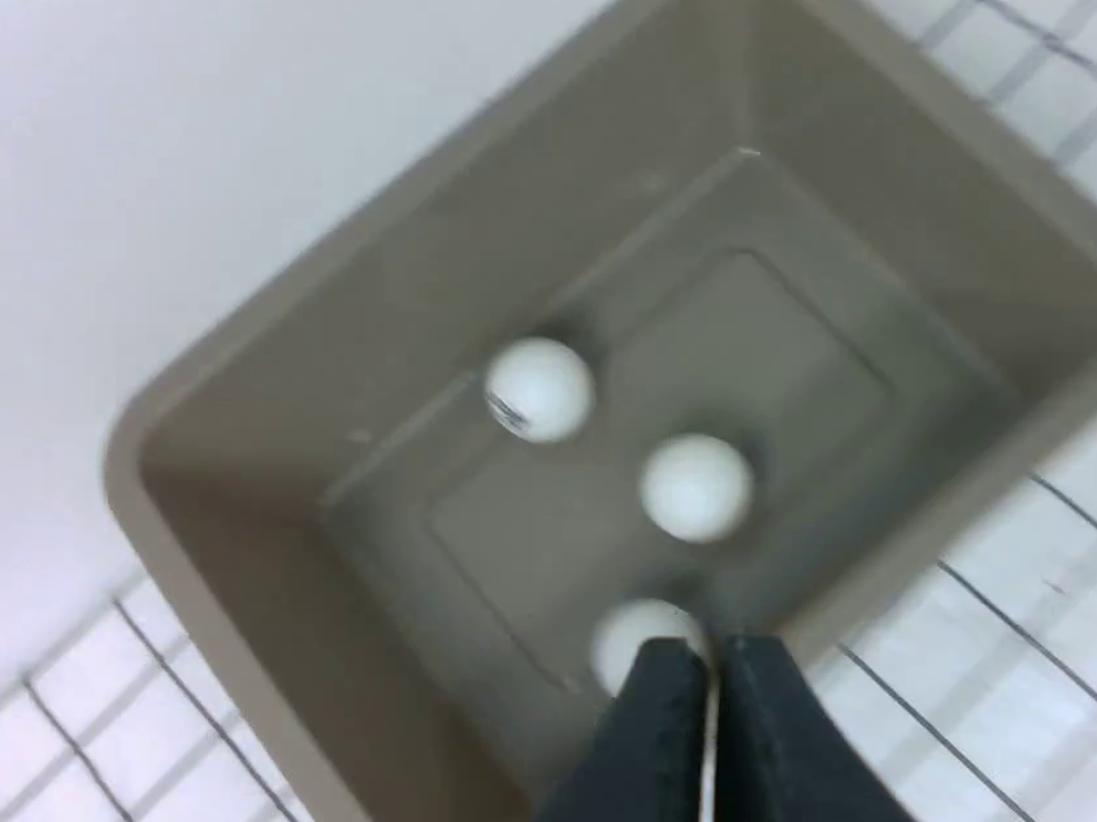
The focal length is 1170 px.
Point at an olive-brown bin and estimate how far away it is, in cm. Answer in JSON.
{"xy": [950, 275], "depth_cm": 44.0}
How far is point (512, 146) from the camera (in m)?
0.41
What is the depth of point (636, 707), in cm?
9.8
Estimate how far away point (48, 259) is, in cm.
33.5
